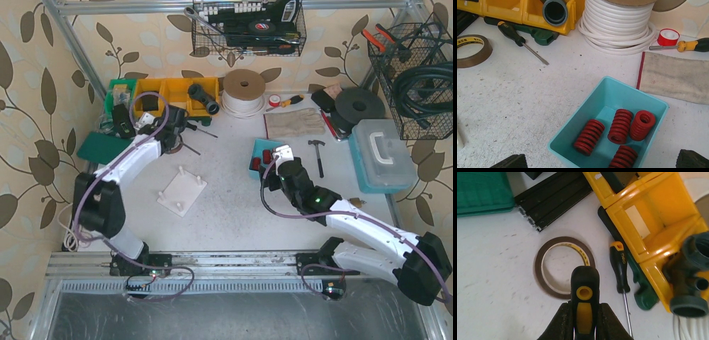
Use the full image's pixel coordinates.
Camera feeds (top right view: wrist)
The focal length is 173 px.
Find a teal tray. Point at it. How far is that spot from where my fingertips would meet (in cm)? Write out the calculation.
Where the fingertips would meet: at (599, 160), depth ≈ 9.6 cm
Teal tray: at (634, 90), depth ≈ 26.3 cm
Ahead = object depth - fingertip depth = 26.3 - 9.6 = 16.7 cm
Right of the fingertips ≈ 5.5 cm
Down from the fingertips ≈ -5.0 cm
Total distance = √(ahead² + right² + down²) = √(16.7² + 5.5² + (-5.0)²) = 18.3 cm
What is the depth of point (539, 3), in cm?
45.2
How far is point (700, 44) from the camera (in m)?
0.41
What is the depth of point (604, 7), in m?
0.35
